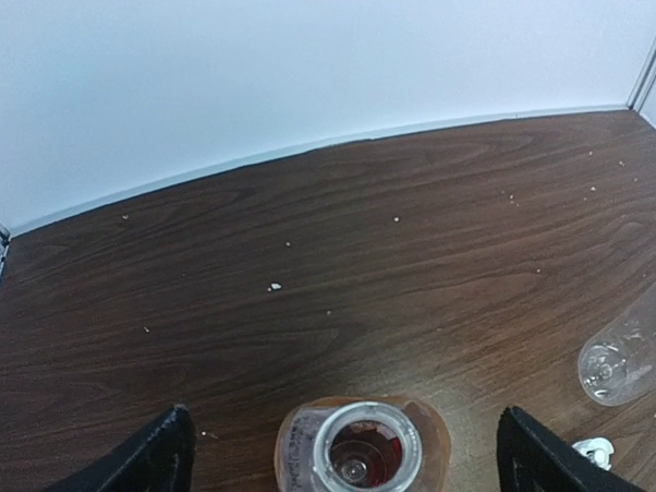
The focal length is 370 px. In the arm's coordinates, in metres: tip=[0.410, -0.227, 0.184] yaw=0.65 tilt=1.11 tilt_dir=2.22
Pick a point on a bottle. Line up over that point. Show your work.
Bottle: at (340, 444)
Spot straight below the gripper: (346, 432)
Gap right in the image ≈ -0.002 m
Gap up in the image ≈ -0.004 m
Image right, in the arm's axes = (cos(yaw), sin(yaw)) = (cos(0.65), sin(0.65)) = (0.796, 0.605)
Image up, in the arm's axes = (-sin(yaw), cos(yaw)) = (-0.605, 0.796)
Move = gap right × image right + gap up × image up = -0.002 × (0.796, 0.605) + (-0.004) × (-0.605, 0.796) = (0.001, -0.004) m
Goal = tip + move = (0.410, -0.227) + (0.001, -0.004) = (0.411, -0.231) m
Length of the move = √(0.001² + (-0.004)²) = 0.004 m
Lined up to begin with (within 0.02 m)? 0.004 < 0.02, so yes
